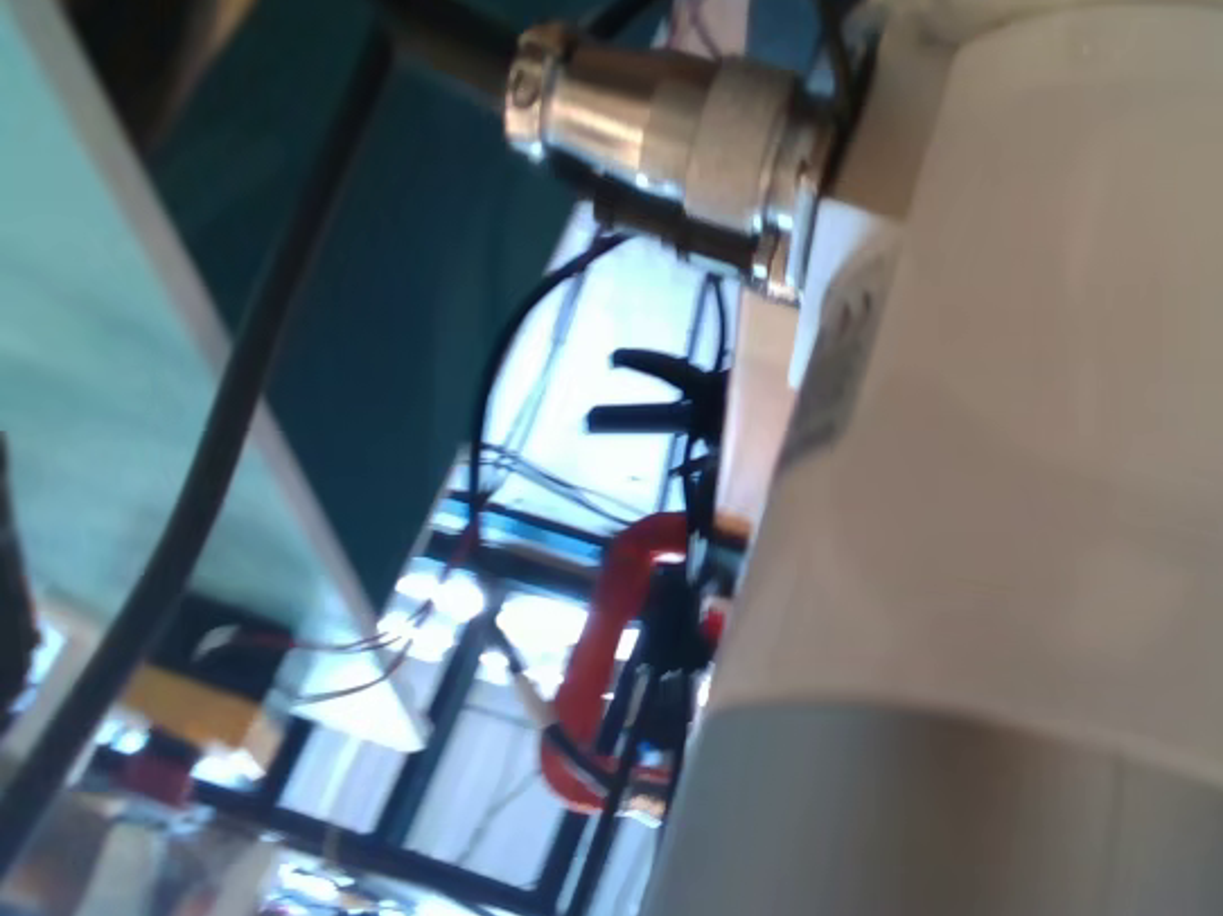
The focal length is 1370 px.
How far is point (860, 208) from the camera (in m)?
0.211
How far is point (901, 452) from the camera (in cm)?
18.3
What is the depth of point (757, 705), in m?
0.179
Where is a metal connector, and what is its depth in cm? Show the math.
Location: (718, 136)
Edges: (519, 45), (815, 204)
Size in the image = sqrt((815 - 519)**2 + (204 - 45)**2) = 336 px
Real size ~ 5.3 cm
Distance = focal length * real size / size in the image = 1370 * 5.3 / 336 = 21.6 cm
